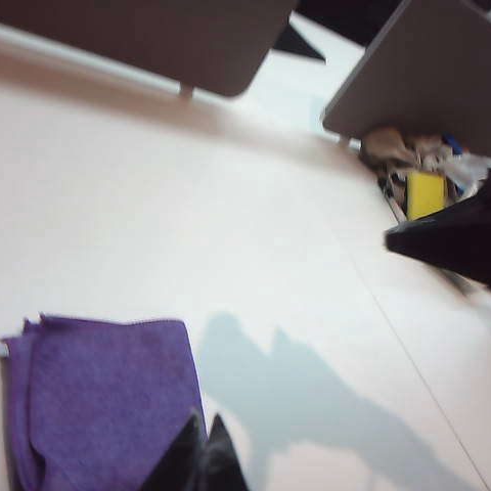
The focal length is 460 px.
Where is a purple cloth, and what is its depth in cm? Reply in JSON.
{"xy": [101, 393], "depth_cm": 37.7}
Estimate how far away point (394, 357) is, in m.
0.630
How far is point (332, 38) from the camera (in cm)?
160.8
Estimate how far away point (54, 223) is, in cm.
48.1
